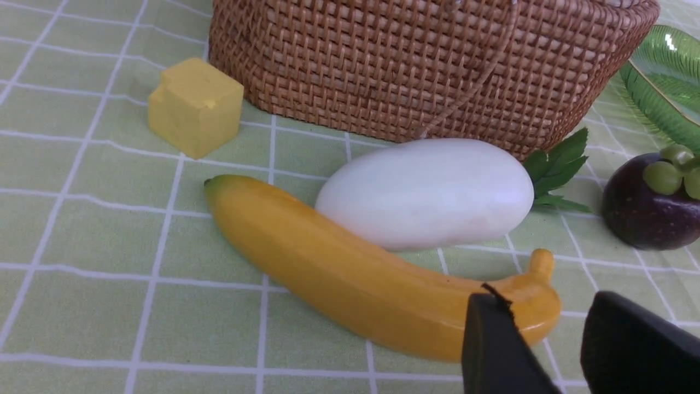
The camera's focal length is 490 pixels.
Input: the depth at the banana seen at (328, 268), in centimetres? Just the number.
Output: 22
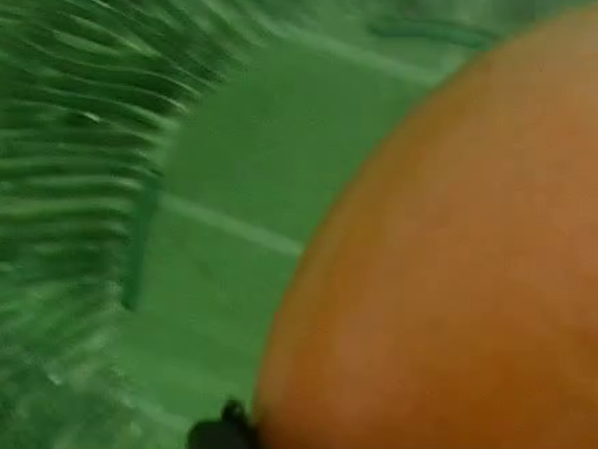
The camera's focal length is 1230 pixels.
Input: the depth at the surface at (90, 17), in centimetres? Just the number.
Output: 23
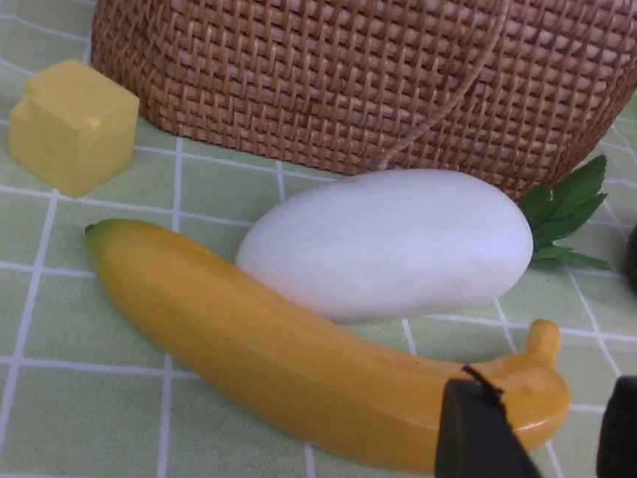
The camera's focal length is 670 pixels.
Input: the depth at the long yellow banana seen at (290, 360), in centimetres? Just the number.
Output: 21
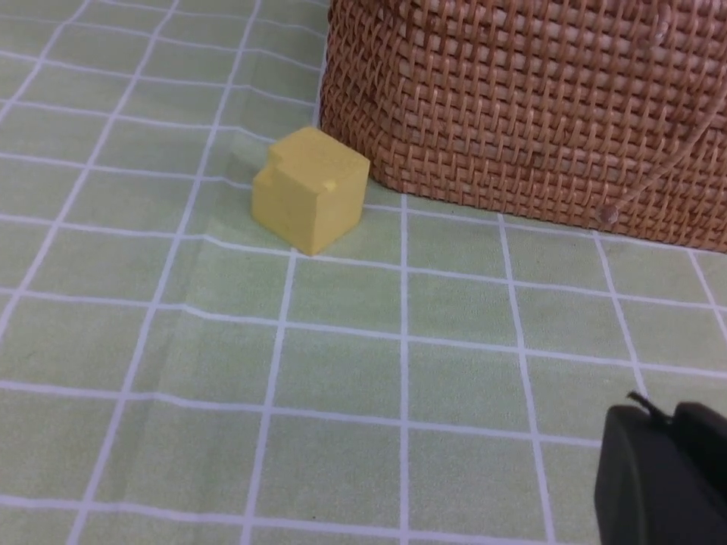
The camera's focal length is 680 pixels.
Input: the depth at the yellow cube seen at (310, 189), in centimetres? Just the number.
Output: 28
